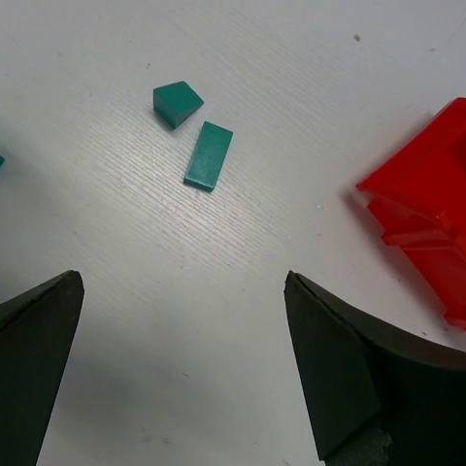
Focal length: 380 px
Would the fingertips undershoot the level of the teal-green block at pixel 176,101 were the gripper moved 0.1 m forward along its axis?
(A) Yes
(B) No

(A)

which way from the teal-green block at pixel 176,101 is the gripper in the image, left or right?
(A) left
(B) right

(B)

To be placed on the teal-green block at pixel 176,101, does the teal block at pixel 202,174 have to go down or up in the frame?
(A) down
(B) up

(B)

